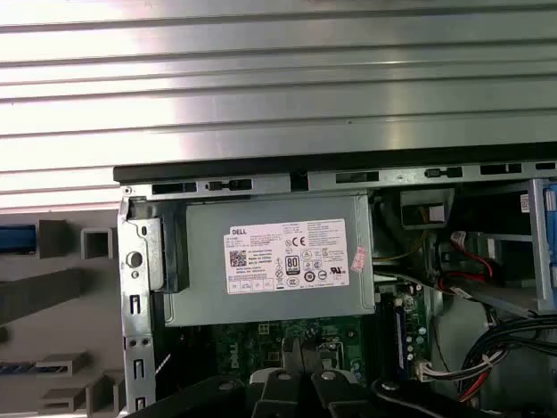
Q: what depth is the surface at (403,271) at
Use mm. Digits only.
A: 364
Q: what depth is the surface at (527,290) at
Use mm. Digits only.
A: 271
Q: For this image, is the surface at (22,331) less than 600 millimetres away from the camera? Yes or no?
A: yes
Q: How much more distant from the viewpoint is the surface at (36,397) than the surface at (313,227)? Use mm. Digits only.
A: 134
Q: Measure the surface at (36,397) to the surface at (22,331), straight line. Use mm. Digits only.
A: 69
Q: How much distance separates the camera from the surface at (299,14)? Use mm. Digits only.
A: 391
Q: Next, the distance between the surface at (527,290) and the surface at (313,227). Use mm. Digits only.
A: 186
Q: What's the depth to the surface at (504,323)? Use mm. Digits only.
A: 313
